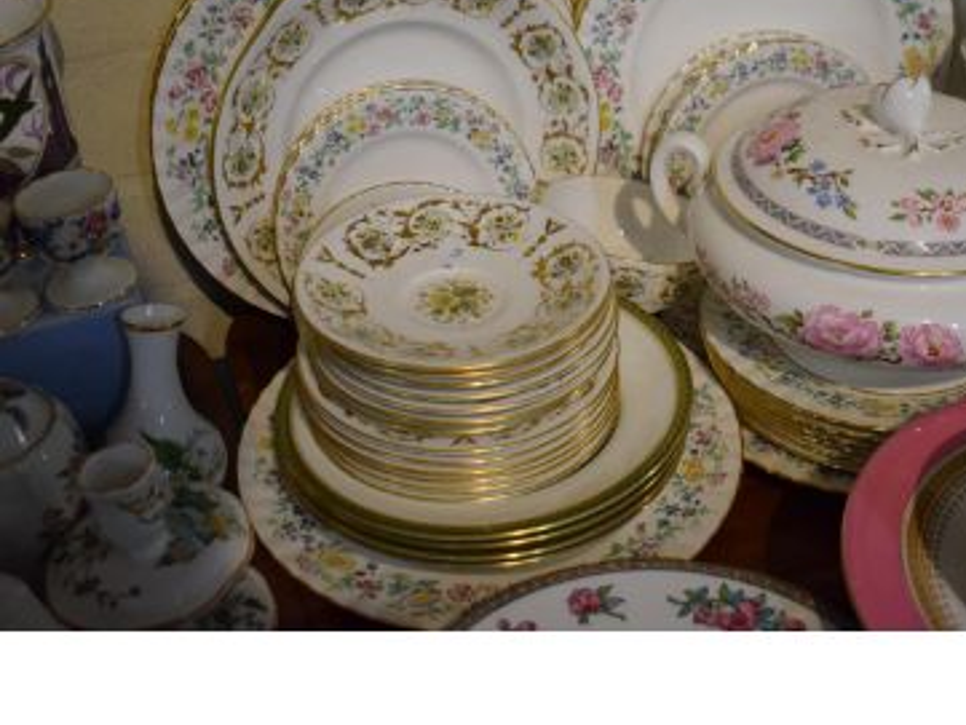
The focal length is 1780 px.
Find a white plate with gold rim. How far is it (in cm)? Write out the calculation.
Position in the image: (464, 587)
Edge pixels: (271, 549), (737, 485)
Apparent span = √((737 - 271)² + (549 - 485)²) = 470 px
Physical span ≈ 27.0 cm
Depth = focal length × physical span / apparent span = 1780 × 27.0 / 470 = 102.3 cm
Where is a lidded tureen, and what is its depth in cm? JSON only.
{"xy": [897, 234], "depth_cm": 100.3}
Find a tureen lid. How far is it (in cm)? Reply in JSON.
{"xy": [897, 183], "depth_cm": 102.2}
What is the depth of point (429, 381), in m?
0.973
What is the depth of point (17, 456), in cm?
94.9
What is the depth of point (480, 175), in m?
1.217
